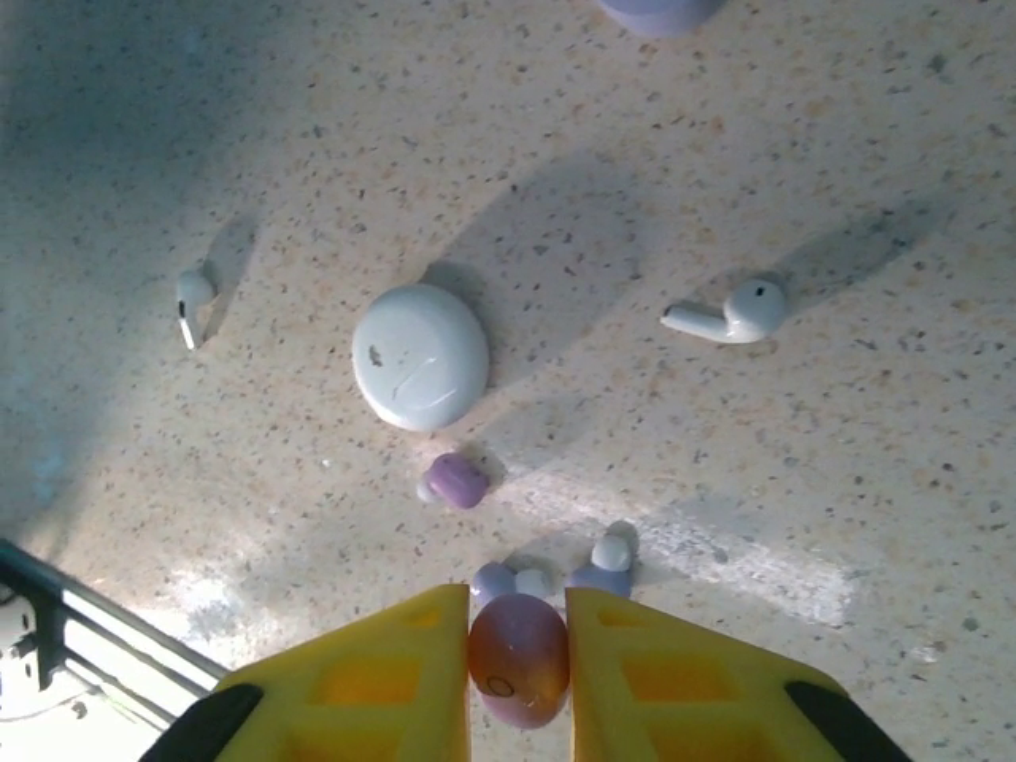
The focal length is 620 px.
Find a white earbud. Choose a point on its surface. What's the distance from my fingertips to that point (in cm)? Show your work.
Where the fingertips would meet: pixel (519, 618), depth ≈ 9.3 cm
White earbud: pixel (756, 305), depth ≈ 16.6 cm
Forward = object depth − fingertip depth = 16.6 − 9.3 = 7.3 cm
Right of the fingertips ≈ 6.4 cm
Down from the fingertips ≈ -5.6 cm
Distance = √(forward² + right² + down²) = √(7.3² + 6.4² + (-5.6)²) = 11.2 cm
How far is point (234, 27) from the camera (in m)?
0.232
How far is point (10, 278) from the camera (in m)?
0.323
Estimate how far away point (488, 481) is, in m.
0.221
